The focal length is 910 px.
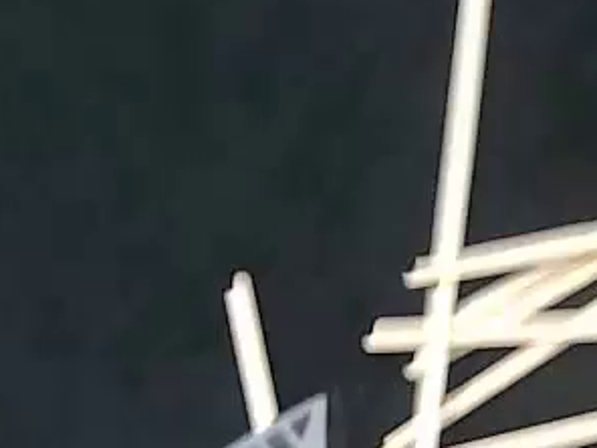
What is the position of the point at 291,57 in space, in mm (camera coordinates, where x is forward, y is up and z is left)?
(299, 53, 2)

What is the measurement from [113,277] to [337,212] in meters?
0.070

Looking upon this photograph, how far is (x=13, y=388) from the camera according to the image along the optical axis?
0.894 feet

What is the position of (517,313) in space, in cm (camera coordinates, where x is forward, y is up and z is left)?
(26.7, -2.7, -6.5)

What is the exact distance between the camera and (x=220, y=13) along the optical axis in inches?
12.02

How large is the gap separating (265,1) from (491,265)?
0.114 meters

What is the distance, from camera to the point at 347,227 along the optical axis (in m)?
0.282

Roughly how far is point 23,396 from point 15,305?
0.027 meters

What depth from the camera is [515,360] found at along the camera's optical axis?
10.29 inches

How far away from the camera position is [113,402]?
0.275 meters

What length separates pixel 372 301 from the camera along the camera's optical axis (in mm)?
274

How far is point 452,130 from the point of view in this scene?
287 millimetres

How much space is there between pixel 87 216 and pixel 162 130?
0.035m

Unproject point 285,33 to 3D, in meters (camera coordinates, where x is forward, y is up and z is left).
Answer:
(0.301, 0.061, 0.004)

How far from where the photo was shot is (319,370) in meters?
0.270

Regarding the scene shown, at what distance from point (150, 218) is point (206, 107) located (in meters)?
0.040

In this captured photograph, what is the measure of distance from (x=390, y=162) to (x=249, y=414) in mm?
88

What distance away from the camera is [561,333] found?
263 mm
